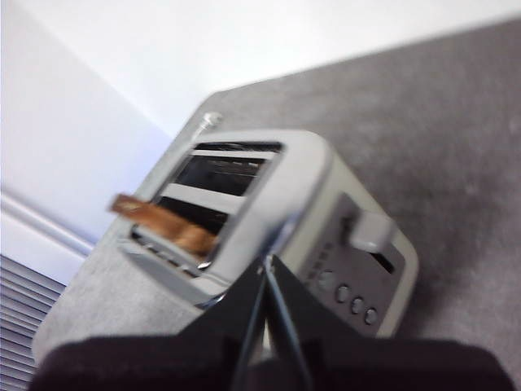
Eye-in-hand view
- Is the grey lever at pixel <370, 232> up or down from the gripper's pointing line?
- down
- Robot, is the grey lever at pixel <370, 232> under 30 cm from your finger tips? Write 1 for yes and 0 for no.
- 1
